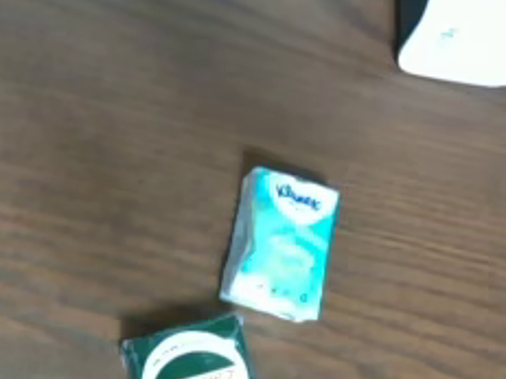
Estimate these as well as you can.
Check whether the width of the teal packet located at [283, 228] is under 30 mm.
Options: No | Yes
No
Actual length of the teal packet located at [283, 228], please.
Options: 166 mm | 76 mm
76 mm
